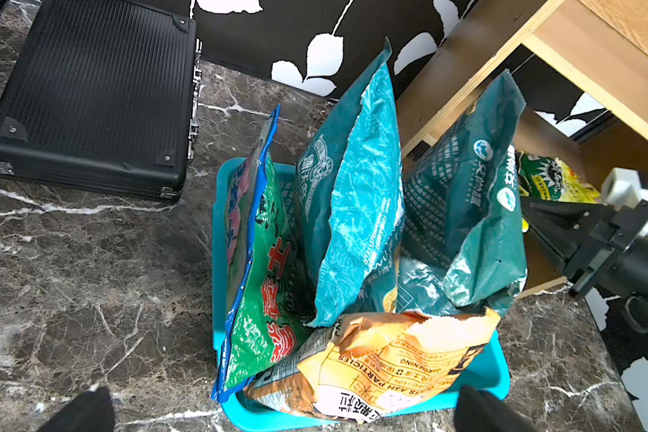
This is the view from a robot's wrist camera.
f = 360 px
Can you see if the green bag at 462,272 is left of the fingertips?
No.
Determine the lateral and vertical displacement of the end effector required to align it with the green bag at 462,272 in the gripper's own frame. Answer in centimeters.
Right by 12.5 cm and down by 6.5 cm.
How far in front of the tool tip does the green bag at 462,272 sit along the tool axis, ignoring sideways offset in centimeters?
14.2 cm.
